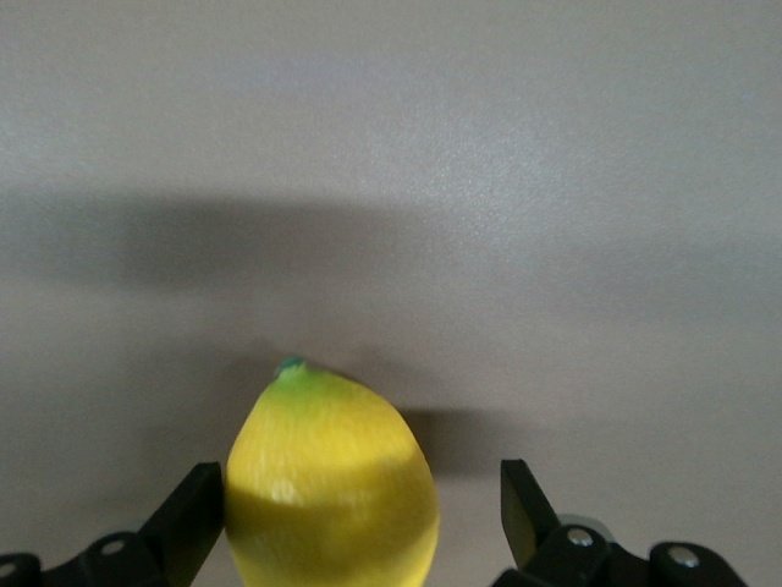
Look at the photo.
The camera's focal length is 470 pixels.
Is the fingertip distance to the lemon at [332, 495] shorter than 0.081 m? Yes.
